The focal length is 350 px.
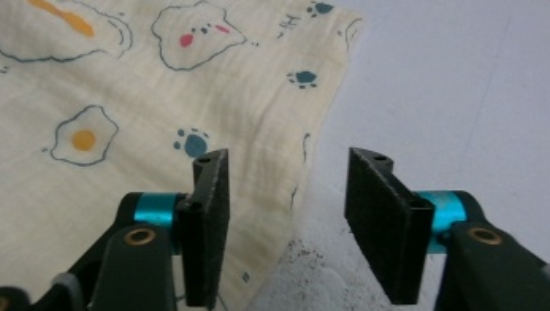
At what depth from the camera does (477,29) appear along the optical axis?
0.776 feet

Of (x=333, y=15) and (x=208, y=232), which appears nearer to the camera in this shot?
(x=208, y=232)

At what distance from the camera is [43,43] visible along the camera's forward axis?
17.3cm

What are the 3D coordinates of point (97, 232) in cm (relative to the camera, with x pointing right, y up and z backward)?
(-6.4, -2.8, -12.0)

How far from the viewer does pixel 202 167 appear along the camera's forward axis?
9.2cm

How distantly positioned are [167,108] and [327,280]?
103 mm

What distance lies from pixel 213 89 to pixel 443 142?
114mm

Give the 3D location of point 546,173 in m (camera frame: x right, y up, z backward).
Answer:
(0.126, -0.009, -0.168)

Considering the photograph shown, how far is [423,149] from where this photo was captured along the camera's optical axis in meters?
0.166

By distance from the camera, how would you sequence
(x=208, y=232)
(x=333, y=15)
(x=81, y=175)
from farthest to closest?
1. (x=333, y=15)
2. (x=81, y=175)
3. (x=208, y=232)

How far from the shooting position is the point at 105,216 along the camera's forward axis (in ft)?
0.406

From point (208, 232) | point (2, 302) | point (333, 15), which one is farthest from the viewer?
point (333, 15)

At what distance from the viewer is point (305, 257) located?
126 millimetres

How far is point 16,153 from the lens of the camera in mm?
134

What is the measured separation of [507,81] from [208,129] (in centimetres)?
17.5

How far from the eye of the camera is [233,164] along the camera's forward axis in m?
0.146

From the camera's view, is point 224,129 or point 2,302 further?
point 224,129

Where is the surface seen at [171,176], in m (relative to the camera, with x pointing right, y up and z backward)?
(-0.041, -0.009, -0.135)

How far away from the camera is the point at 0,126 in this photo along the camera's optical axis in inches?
5.54

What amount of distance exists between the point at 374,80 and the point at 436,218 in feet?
0.424

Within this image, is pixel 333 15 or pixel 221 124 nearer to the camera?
pixel 221 124

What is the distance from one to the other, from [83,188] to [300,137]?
0.308 ft
